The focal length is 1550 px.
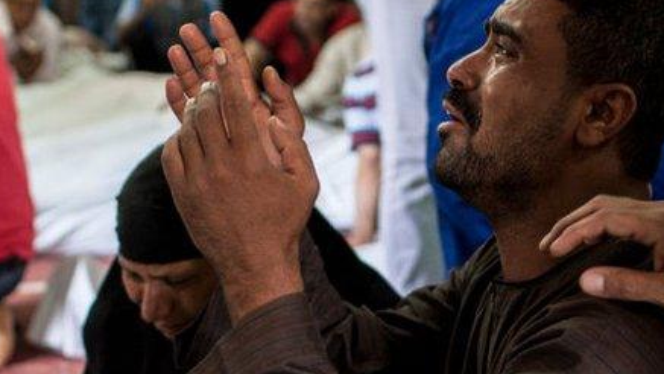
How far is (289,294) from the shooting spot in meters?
1.19

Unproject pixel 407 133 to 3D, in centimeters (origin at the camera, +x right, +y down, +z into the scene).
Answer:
(15, -10, 299)

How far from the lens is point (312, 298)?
162 centimetres

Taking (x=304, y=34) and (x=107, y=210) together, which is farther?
(x=304, y=34)

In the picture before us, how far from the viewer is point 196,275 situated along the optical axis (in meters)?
2.12

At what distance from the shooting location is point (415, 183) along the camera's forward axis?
10.0 feet

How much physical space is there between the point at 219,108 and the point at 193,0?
547cm

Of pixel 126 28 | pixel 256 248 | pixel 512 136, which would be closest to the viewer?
pixel 256 248

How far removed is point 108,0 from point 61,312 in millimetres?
4059

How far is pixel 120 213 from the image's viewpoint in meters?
2.17

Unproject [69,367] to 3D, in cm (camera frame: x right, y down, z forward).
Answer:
(-59, 41, 351)

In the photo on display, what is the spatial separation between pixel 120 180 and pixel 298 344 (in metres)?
3.42

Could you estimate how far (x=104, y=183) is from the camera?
457cm

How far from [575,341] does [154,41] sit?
5.64 m

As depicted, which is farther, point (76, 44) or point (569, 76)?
point (76, 44)

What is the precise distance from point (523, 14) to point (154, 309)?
0.82 m

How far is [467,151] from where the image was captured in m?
1.48

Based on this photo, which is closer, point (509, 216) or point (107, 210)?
point (509, 216)

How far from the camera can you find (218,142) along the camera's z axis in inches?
46.9

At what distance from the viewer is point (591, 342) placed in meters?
1.20

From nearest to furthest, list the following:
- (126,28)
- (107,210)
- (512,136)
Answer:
(512,136)
(107,210)
(126,28)

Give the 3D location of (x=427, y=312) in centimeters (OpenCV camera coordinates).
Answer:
(10, 14, 166)

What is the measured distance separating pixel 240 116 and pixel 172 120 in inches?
153
